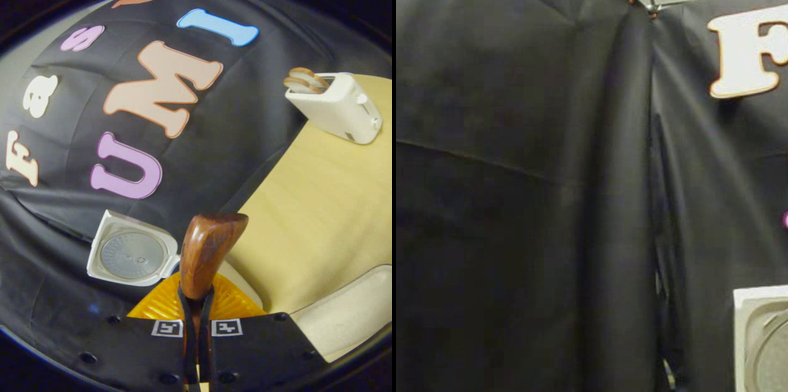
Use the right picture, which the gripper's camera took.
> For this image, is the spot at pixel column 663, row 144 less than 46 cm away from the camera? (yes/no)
no
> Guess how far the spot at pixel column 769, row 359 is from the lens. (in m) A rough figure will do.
Somewhere near 0.42 m.
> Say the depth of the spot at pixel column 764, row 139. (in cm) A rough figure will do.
Estimated at 83 cm.
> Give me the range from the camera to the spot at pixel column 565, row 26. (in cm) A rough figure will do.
77 cm, roughly.
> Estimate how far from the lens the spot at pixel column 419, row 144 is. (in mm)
It's 461 mm away.
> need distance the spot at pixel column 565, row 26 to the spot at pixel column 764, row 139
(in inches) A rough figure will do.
That's roughly 20 in.
